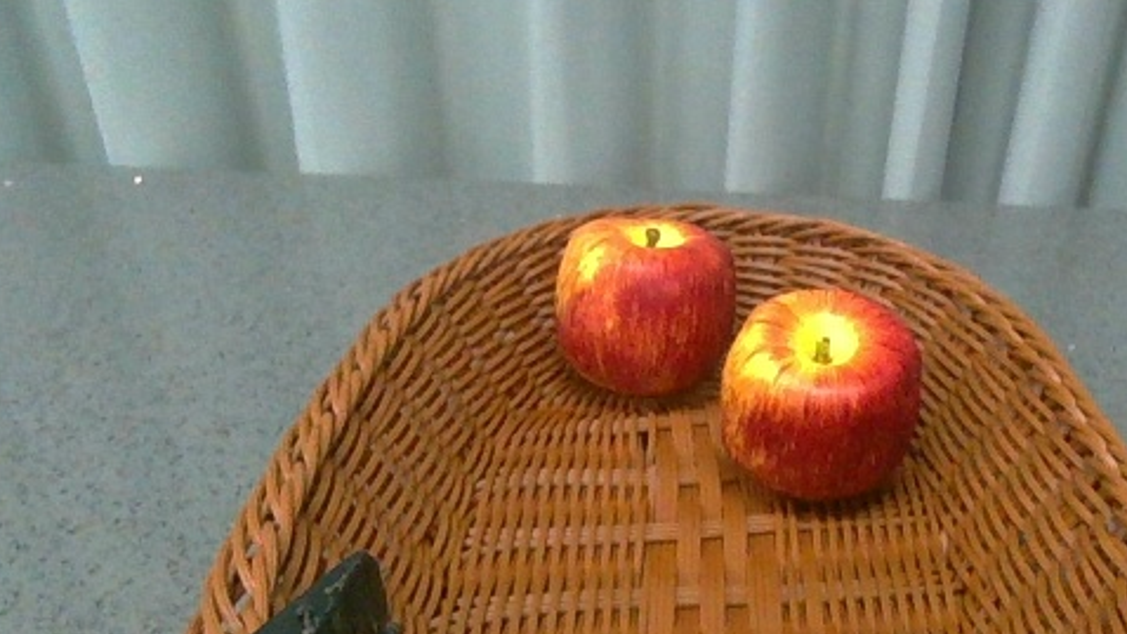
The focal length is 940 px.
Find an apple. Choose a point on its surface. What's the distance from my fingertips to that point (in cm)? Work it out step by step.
Where the fingertips would meet: at (760, 563), depth ≈ 10.2 cm
Apple: at (824, 364), depth ≈ 30.1 cm
Ahead = object depth - fingertip depth = 30.1 - 10.2 = 19.9 cm
Right of the fingertips ≈ 3.8 cm
Down from the fingertips ≈ -2.2 cm
Straight-line distance = sqrt(ahead^2 + right^2 + down^2) = sqrt(19.9^2 + 3.8^2 + (-2.2)^2) = 20.4 cm
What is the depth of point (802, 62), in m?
0.627
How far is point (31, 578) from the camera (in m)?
0.309
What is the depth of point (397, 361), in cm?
32.4
